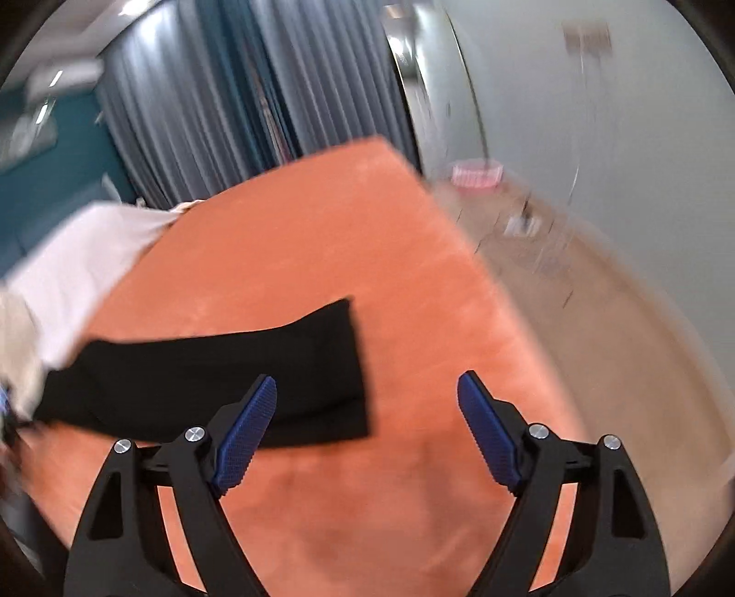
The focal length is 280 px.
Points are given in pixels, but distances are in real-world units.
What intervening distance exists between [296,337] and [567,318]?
77.4cm

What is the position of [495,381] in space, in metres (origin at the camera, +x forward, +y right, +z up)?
(0.153, 0.078, -0.050)

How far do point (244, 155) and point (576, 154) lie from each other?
180.6 centimetres

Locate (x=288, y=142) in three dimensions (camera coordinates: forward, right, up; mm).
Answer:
(1515, -487, 968)

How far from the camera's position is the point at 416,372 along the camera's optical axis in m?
0.176

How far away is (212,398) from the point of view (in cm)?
20.2

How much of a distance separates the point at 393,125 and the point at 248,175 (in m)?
0.991

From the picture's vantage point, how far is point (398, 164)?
632mm

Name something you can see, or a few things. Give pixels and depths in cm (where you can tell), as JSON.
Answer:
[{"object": "pants", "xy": [220, 368], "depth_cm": 22.9}, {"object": "pink bowl", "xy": [475, 175], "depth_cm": 145.9}, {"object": "wooden floor", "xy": [620, 322]}]

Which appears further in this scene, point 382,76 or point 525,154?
point 382,76

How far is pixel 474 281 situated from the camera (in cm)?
23.0

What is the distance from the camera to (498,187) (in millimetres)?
1385

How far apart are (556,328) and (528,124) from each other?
93.2 centimetres

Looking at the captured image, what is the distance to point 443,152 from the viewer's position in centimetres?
177.5

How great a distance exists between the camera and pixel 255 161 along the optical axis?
5.181 ft

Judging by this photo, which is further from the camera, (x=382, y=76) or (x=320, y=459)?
(x=382, y=76)

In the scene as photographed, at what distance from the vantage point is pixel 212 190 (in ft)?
5.495

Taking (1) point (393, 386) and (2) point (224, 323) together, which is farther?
(2) point (224, 323)
